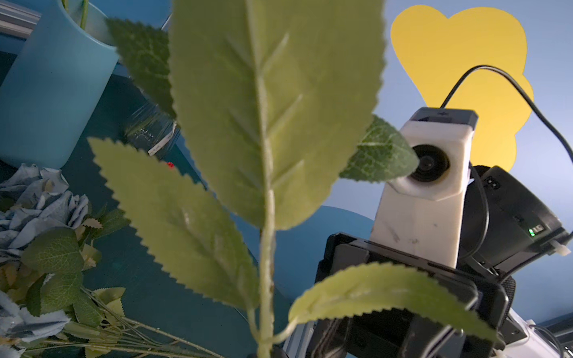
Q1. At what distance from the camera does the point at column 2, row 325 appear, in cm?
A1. 16.7 cm

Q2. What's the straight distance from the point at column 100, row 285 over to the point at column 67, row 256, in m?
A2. 0.175 m

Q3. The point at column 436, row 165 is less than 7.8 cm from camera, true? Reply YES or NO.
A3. NO

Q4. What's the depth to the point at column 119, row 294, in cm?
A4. 34.8 cm

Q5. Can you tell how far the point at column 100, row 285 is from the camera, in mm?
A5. 337 mm

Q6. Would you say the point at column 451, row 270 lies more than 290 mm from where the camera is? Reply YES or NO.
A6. NO

